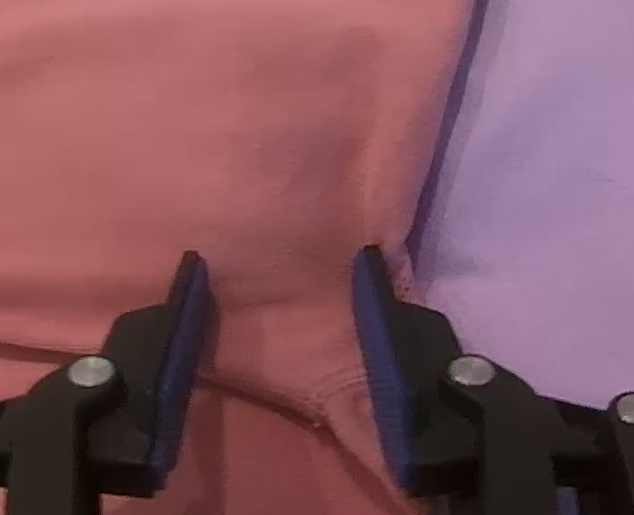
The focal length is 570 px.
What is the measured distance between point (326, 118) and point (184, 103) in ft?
0.126

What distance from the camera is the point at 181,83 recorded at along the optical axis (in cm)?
13.9

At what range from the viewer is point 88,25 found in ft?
0.529

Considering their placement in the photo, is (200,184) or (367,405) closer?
(367,405)

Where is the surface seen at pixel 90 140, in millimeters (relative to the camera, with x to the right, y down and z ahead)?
(-59, -29, 138)

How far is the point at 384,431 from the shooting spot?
8.4cm

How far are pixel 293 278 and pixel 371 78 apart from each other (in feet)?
0.167

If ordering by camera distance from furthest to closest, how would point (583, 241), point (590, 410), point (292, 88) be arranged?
1. point (292, 88)
2. point (583, 241)
3. point (590, 410)

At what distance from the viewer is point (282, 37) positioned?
0.453 feet

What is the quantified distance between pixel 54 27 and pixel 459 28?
13.2 cm

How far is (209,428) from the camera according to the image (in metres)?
0.102

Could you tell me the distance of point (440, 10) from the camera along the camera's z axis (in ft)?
0.432

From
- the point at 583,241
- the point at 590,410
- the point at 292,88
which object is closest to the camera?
the point at 590,410

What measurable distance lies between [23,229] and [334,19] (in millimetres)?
97

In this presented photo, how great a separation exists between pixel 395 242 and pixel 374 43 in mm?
53

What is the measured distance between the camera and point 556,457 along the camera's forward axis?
0.073 metres

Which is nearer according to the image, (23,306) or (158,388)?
(158,388)

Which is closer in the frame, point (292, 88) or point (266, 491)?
point (266, 491)

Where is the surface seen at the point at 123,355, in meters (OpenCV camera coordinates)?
(-0.030, 0.017, 0.087)

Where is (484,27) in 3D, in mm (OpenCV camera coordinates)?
(46, -59, 137)

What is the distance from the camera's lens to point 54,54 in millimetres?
158

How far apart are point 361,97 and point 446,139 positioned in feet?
0.071

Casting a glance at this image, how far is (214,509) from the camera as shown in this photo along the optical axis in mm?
92
